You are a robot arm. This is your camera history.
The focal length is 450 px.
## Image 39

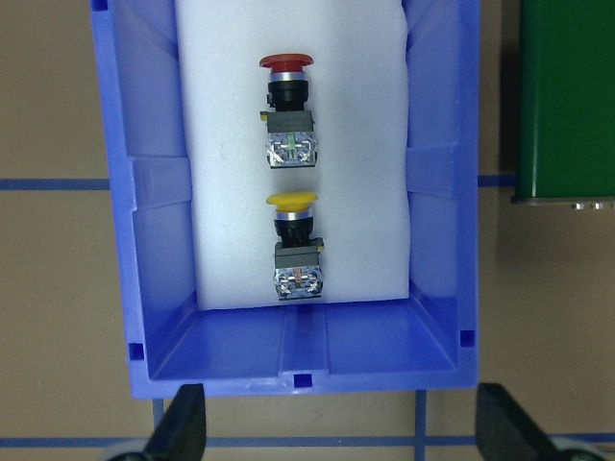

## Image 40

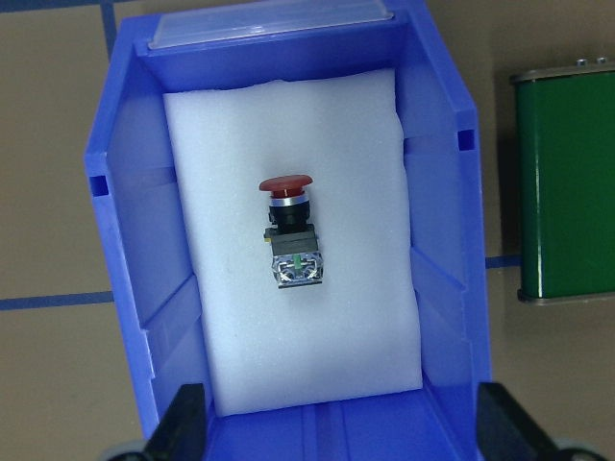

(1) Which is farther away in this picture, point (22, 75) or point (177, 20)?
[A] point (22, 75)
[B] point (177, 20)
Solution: [A] point (22, 75)
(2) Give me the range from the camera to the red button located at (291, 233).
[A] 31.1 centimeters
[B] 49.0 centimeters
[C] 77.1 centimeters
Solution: [A] 31.1 centimeters
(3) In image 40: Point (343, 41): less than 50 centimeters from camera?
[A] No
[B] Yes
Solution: [B] Yes
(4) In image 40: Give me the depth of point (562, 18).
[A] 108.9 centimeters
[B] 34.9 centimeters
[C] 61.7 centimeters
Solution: [B] 34.9 centimeters
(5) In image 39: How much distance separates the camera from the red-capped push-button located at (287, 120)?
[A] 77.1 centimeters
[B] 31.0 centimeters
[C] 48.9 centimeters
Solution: [B] 31.0 centimeters
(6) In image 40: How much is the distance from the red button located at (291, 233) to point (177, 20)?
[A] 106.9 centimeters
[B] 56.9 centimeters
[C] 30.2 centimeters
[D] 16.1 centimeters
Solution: [D] 16.1 centimeters
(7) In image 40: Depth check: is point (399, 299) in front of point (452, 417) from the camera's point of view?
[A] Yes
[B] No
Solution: [B] No
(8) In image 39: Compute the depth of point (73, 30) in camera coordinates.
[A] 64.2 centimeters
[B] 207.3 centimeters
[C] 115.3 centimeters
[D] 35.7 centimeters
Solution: [D] 35.7 centimeters
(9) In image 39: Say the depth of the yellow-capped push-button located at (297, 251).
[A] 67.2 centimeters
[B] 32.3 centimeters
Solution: [B] 32.3 centimeters
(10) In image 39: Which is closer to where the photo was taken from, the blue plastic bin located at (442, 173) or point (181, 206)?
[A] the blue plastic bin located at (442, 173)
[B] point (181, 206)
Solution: [A] the blue plastic bin located at (442, 173)
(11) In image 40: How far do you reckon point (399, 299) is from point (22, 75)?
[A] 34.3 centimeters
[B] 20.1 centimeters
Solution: [A] 34.3 centimeters
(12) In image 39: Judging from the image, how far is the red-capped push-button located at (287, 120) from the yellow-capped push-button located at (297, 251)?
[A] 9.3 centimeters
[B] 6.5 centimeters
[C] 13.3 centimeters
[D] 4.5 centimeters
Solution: [A] 9.3 centimeters
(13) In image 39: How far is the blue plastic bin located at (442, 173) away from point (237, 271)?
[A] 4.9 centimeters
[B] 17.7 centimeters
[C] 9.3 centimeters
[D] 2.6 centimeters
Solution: [B] 17.7 centimeters
